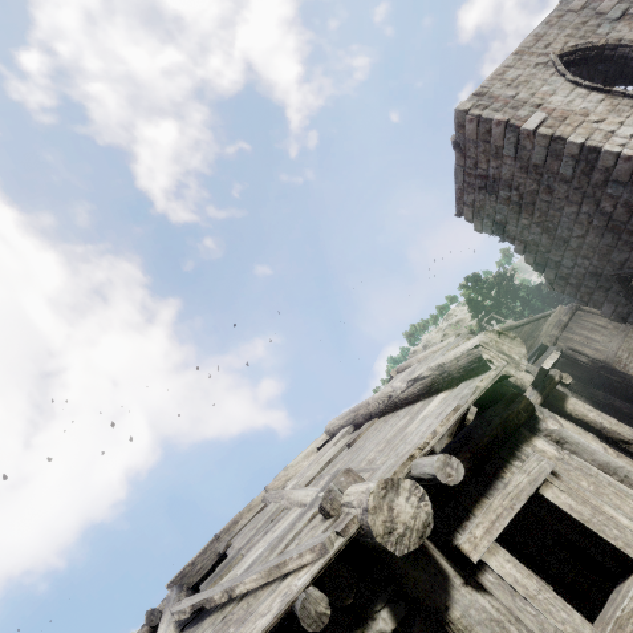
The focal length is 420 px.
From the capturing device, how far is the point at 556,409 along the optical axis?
7584mm

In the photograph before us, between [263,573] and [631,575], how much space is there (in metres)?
3.34

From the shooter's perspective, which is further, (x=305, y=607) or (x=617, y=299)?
(x=617, y=299)

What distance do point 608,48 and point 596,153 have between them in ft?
13.5

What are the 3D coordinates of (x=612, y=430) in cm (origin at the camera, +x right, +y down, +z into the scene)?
(504, 196, 704)

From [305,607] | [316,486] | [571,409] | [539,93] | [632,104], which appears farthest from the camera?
[539,93]

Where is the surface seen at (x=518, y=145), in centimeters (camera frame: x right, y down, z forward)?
(568, -474, 1227)

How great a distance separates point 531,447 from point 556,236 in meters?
11.3

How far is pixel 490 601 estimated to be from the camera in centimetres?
331

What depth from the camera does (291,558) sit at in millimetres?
3579

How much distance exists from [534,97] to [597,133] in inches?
87.8

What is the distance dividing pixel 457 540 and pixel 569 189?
37.6ft

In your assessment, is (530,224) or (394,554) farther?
(530,224)

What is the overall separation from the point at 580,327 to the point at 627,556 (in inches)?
791

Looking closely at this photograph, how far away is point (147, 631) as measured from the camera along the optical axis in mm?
7598

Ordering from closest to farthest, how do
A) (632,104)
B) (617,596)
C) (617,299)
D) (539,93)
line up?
(617,596)
(632,104)
(539,93)
(617,299)

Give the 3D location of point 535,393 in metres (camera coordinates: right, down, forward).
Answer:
(3.99, 1.43, 7.60)

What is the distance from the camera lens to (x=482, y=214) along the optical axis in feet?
50.1

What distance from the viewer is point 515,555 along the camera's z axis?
6.48 metres

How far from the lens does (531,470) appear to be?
13.8 feet

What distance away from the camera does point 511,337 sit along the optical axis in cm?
466

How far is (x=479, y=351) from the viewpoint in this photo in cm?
454

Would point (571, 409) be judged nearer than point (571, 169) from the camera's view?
Yes
